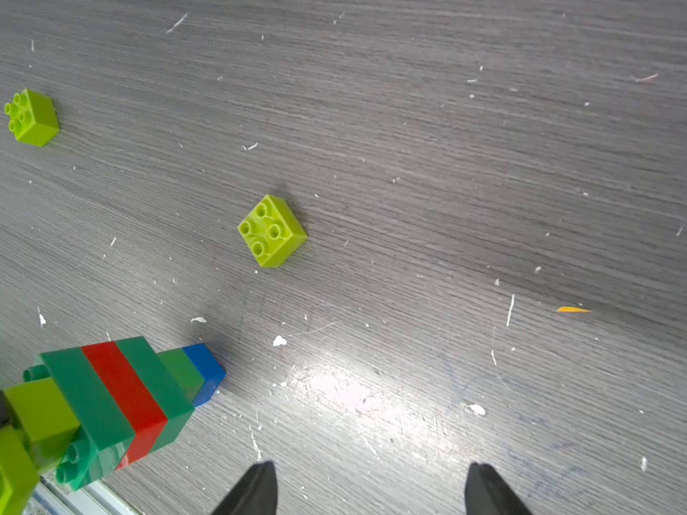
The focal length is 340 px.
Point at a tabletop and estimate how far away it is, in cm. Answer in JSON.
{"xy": [593, 187], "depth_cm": 17.4}
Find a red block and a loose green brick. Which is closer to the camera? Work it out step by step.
Red block: at (118, 394), depth ~ 19.5 cm
Loose green brick: at (273, 232), depth ~ 22.2 cm
Depths: 19.5 < 22.2
Closer to the camera: red block
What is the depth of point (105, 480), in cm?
32.7
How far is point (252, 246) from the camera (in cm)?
22.6
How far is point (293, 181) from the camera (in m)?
0.239
